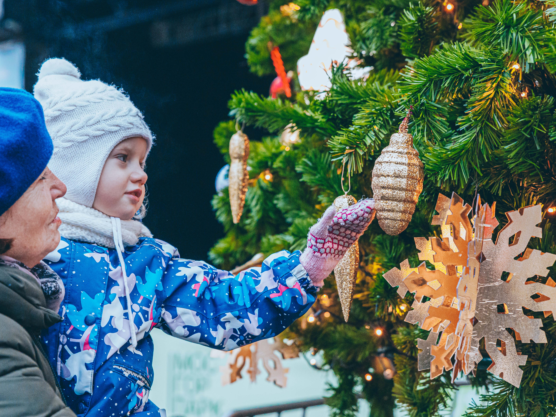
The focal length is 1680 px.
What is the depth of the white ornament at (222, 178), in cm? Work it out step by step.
Edges: (228, 164), (217, 193)
Physical span ≈ 5.5 cm
Span in the image = sqrt((228 - 217)^2 + (193 - 164)^2) = 31 px
Depth = focal length * physical span / span in the image = 1680 * 5.5 / 31 = 298.1 cm
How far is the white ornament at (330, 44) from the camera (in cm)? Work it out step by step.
Edges: (328, 9), (367, 77)
Physical span ≈ 12.5 cm
Span in the image = sqrt((367 - 328)^2 + (77 - 9)^2) = 78 px
Depth = focal length * physical span / span in the image = 1680 * 12.5 / 78 = 269.2 cm
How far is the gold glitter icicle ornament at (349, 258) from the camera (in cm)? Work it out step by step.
Edges: (345, 195), (347, 321)
Physical span ≈ 18.7 cm
Span in the image = sqrt((347 - 345)^2 + (321 - 195)^2) = 126 px
Depth = focal length * physical span / span in the image = 1680 * 18.7 / 126 = 249.3 cm
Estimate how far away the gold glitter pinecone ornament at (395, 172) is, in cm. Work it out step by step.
Edges: (404, 117), (404, 230)
Physical span ≈ 15.7 cm
Span in the image = 230 - 117 = 113 px
Depth = focal length * physical span / span in the image = 1680 * 15.7 / 113 = 233.4 cm
